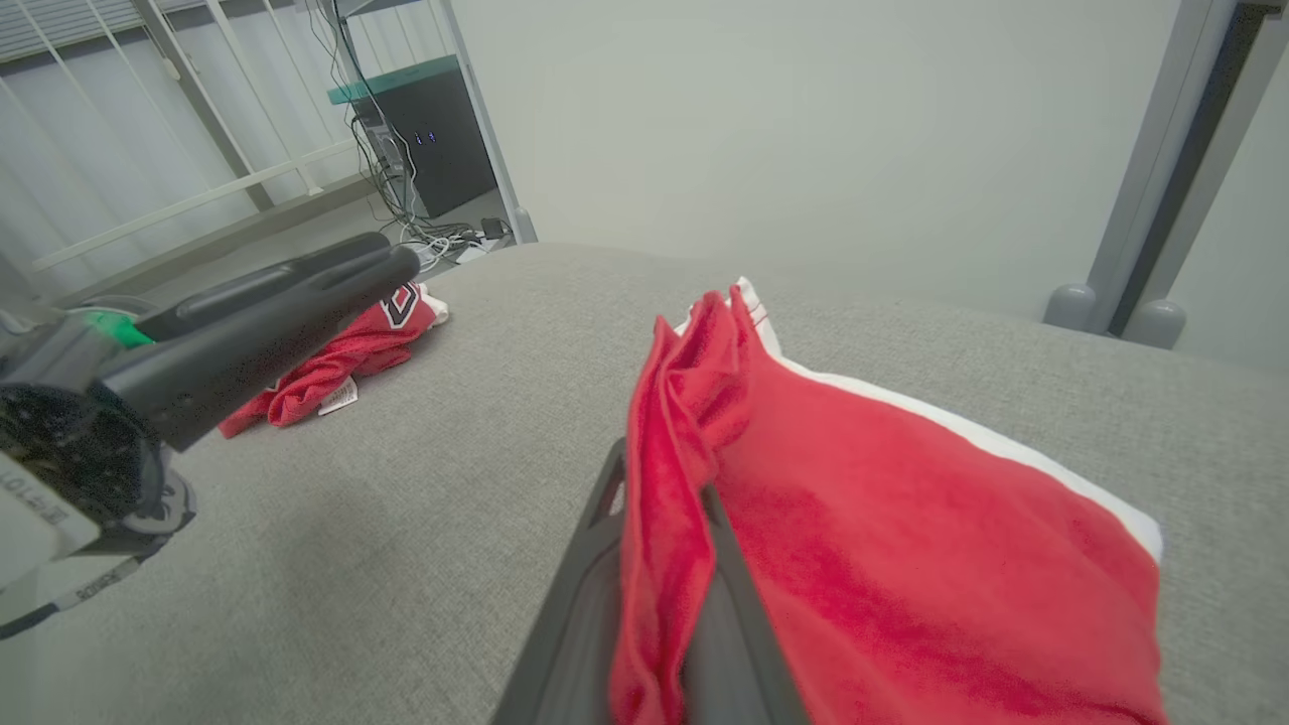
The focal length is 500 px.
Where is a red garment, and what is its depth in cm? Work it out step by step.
Position in the image: (365, 350)
Opposite edges: (265, 416), (429, 306)
Apparent size = √((429 − 265)² + (416 − 306)²) = 197 px
Physical size ≈ 12.6 cm
Depth = focal length × physical size ÷ apparent size = 500 × 12.6 ÷ 197 = 32.0 cm
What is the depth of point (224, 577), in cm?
23.5
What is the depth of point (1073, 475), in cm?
18.1
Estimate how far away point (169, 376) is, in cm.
11.7
